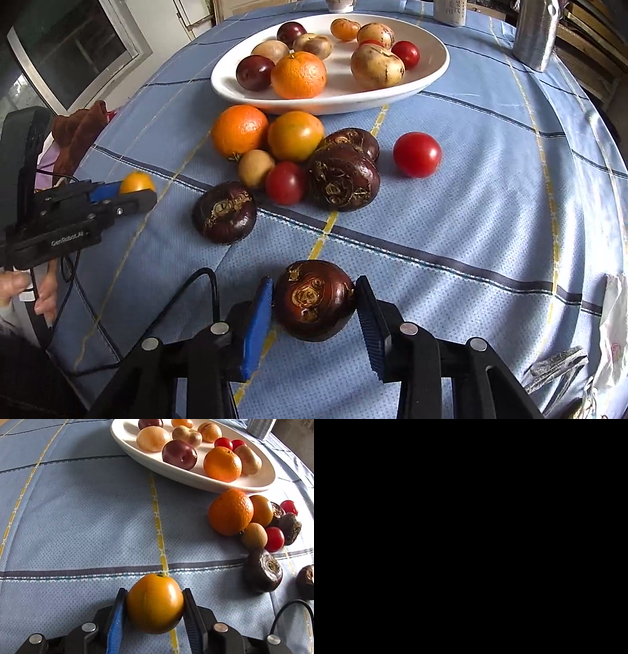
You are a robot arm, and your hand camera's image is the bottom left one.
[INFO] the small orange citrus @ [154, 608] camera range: 10 centimeters
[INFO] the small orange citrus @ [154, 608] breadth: 3 centimeters
